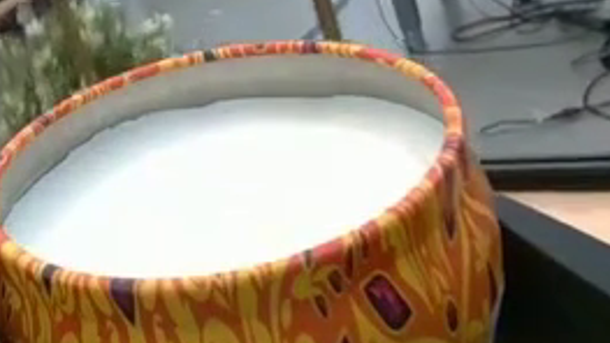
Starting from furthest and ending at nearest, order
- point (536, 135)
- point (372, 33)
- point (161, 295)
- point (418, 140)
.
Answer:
point (372, 33), point (536, 135), point (418, 140), point (161, 295)

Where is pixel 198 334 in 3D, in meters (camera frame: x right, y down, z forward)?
(-0.010, 0.015, 0.072)

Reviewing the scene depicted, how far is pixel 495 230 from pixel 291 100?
0.035 m

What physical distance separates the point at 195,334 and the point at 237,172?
0.106 feet

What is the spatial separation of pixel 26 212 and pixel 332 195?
0.128 ft

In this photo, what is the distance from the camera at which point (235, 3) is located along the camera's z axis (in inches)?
159.66

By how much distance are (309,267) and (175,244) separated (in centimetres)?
2.3

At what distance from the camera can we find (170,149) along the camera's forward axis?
10.6cm

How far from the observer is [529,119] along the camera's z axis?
7.642ft

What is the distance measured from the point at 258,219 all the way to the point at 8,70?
1.762ft

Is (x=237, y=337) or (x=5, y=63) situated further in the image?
(x=5, y=63)

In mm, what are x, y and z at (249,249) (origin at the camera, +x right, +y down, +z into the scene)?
(-7, 9, 86)

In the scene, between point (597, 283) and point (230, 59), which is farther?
point (230, 59)

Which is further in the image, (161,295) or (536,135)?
(536,135)

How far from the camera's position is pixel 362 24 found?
10.995 feet

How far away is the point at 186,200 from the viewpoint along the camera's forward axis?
0.315ft

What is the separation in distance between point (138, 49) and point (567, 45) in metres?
2.336

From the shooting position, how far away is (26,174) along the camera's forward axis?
99 mm

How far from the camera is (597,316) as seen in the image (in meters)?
0.082

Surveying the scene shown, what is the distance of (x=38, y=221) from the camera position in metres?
0.093

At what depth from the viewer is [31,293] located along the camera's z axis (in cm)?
7.6

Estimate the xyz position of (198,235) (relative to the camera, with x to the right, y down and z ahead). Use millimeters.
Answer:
(-13, 8, 90)

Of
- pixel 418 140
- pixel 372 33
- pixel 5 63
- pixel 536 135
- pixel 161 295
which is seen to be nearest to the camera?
pixel 161 295
